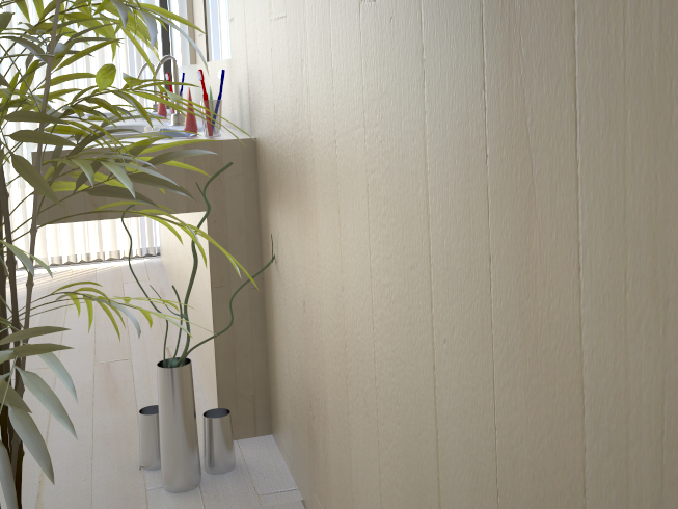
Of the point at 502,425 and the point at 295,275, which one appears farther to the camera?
the point at 295,275

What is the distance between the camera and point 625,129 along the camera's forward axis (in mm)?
657

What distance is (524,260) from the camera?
85 centimetres

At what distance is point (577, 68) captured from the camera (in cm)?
71

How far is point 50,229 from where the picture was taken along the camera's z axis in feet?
15.3

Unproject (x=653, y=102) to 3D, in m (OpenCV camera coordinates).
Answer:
(0.22, -0.10, 0.62)

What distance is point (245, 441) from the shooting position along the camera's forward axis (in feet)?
7.98

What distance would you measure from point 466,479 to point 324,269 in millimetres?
678

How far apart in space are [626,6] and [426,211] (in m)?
0.50

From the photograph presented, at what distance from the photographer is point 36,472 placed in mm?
2333

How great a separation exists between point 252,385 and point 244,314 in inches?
7.5

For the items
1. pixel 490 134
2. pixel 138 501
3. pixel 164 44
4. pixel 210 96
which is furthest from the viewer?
pixel 164 44

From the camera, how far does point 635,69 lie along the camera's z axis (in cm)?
64

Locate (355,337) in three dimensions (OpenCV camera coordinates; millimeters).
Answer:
(28, 131, 1505)

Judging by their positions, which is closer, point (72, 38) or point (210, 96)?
point (72, 38)

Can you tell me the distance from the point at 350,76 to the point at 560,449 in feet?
2.41

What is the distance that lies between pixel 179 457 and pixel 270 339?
0.37m

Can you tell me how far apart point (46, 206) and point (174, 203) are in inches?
11.8

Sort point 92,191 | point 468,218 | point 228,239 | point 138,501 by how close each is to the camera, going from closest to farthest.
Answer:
1. point 468,218
2. point 92,191
3. point 138,501
4. point 228,239

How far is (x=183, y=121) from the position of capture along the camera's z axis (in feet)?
9.20

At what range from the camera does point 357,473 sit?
1577mm

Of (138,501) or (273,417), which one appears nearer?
(138,501)

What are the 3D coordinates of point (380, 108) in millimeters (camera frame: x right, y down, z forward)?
(57, -200, 1248)
